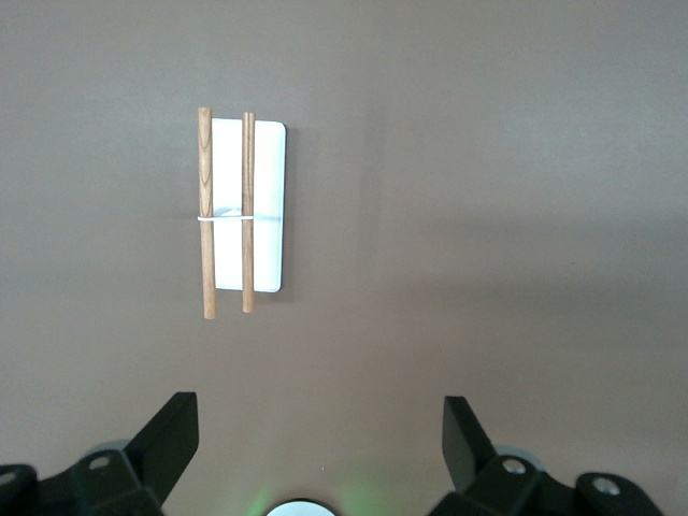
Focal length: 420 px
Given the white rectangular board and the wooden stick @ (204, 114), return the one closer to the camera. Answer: wooden stick
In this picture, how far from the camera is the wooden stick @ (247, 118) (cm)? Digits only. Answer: 47.0
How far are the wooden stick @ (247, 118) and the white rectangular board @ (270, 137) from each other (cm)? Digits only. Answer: 9.9
